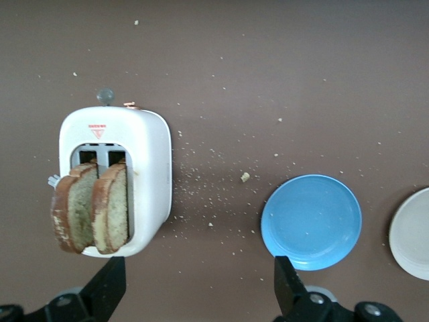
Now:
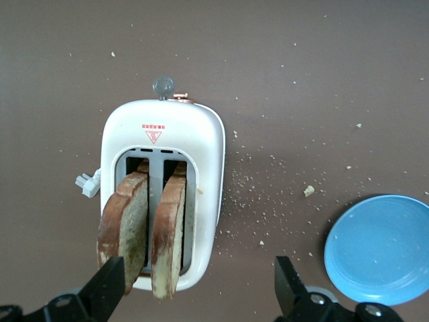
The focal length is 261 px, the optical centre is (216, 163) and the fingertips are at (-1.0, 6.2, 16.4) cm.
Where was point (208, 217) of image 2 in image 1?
[146, 194]
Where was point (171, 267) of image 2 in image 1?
[108, 226]
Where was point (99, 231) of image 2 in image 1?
[52, 201]
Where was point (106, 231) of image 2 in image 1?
[58, 200]
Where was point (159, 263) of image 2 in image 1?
[97, 221]
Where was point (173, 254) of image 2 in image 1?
[110, 216]
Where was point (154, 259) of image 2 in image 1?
[93, 218]
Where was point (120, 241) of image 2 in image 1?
[69, 208]
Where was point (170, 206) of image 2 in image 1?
[105, 180]
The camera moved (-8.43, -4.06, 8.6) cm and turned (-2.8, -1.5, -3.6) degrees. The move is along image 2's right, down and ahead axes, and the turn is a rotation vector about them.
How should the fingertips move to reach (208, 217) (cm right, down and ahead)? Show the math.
Same point in image 1: (146, 194)
Lens distortion: small
With the camera's turn undone = (146, 194) rotated by (2.8, 1.5, 3.6) degrees = (152, 177)
Shift in x = 152 - 208 = -56 px
Pixels from centre = 152 - 216 = -64 px
Depth = (focal length × move right - pixels from centre × move ahead) / shift = (261 × (-8.43) - (-64) × 8.6) / (-56) = (-2200.23 - (-550.4)) / (-56) = -1649.83 / (-56) = 29.5 cm
Right of the camera = (x - centre x) × depth / focal length = (208 - 216) × 29.5 / 261 = -0.9 cm
Down from the camera = (y - centre y) × depth / focal length = (217 - 163) × 29.5 / 261 = 6.1 cm
Offset = (right, down, depth) - fingertips = (-0.9, 6.1, 29.5) - (-1.0, 6.2, 16.4) = (0.1, -0.1, 13.1) cm
Between the fingers? no
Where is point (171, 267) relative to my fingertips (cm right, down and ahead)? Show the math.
Same point in image 1: (108, 226)
Lens distortion: small
With the camera's turn undone = (108, 226) rotated by (2.8, 1.5, 3.6) degrees = (114, 206)
Shift in y = 206 - 267 = -61 px
Pixels from centre = 206 - 163 = 43 px
Depth = (focal length × move down - pixels from centre × move ahead) / shift = (261 × (-4.06) - 43 × 8.6) / (-61) = (-1059.66 - 369.8) / (-61) = -1429.46 / (-61) = 23.4 cm
Right of the camera = (x - centre x) × depth / focal length = (171 - 216) × 23.4 / 261 = -4.0 cm
Down from the camera = (y - centre y) × depth / focal length = (267 - 163) × 23.4 / 261 = 9.3 cm
Offset = (right, down, depth) - fingertips = (-4.0, 9.3, 23.4) - (-1.0, 6.2, 16.4) = (-3.0, 3.1, 7.0) cm
Between the fingers? no
